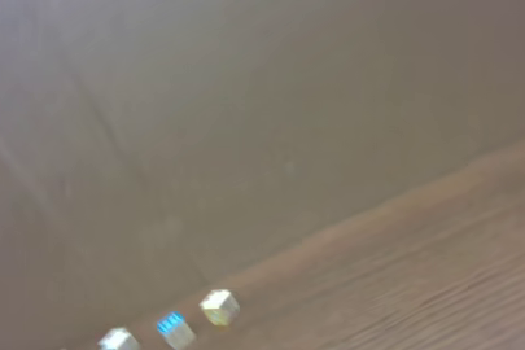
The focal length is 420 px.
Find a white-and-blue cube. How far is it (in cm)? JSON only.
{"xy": [174, 328], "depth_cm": 51.6}
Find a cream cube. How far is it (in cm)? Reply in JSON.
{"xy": [219, 306], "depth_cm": 51.6}
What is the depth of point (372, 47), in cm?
55.3
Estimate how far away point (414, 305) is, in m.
0.397
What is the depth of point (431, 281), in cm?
41.5
